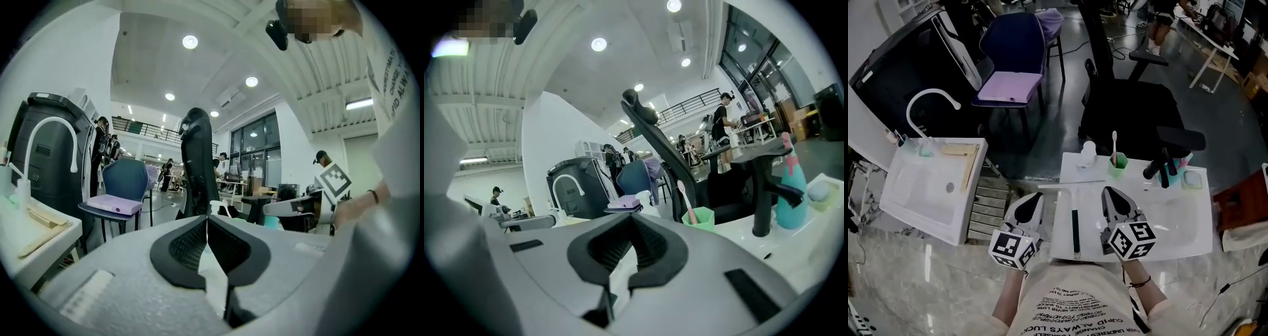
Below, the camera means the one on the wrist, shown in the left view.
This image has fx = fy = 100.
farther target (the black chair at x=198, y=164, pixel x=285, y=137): Pixel x=285, y=137
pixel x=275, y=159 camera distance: 4.13 meters
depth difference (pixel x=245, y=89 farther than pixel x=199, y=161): 3.48 meters
